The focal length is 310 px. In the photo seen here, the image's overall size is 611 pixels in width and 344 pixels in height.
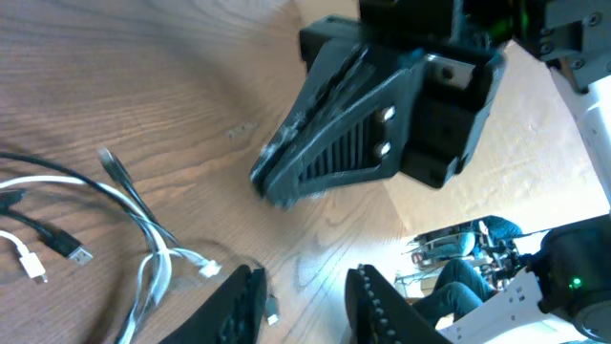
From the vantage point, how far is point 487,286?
5.901 feet

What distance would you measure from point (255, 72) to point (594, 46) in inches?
20.46

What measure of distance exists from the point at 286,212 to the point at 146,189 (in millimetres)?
242

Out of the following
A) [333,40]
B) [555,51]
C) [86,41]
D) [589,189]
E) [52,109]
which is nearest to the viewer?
[333,40]

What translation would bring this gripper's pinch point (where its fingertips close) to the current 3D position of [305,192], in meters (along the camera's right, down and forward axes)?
(0.000, -0.025, 0.040)

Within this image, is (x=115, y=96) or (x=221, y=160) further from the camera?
(x=221, y=160)

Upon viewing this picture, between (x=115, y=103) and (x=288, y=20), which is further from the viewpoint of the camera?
(x=288, y=20)

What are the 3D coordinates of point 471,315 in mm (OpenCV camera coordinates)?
(205, 180, 386)

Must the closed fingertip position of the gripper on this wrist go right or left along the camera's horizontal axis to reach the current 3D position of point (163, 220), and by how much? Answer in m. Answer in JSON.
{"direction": "left", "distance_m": 0.158}

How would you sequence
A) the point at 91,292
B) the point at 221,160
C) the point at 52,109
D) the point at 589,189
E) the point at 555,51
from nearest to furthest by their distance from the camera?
the point at 555,51, the point at 91,292, the point at 52,109, the point at 221,160, the point at 589,189

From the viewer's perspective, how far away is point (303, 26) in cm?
89.8

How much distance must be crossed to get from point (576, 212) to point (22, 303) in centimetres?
109.9

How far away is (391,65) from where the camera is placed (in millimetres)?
130

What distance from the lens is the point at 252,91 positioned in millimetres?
571

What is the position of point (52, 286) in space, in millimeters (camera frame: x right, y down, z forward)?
(-203, 90, 244)

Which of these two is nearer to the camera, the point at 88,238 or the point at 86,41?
the point at 88,238

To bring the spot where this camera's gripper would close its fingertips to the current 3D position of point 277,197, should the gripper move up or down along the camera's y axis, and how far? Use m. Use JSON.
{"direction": "up", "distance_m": 0.024}

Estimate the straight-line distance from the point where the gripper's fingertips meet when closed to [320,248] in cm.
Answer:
48.8

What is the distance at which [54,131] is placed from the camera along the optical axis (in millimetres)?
283

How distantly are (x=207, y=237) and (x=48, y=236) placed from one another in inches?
6.25

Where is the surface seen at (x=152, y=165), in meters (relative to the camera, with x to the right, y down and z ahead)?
(-0.177, -0.008, 0.352)

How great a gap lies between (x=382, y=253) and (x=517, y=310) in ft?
1.55

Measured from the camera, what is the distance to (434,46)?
0.14 m

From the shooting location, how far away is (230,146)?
1.542 feet

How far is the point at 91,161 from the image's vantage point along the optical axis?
11.80 inches

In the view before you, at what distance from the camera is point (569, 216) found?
0.83 meters

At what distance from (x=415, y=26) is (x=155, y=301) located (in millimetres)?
322
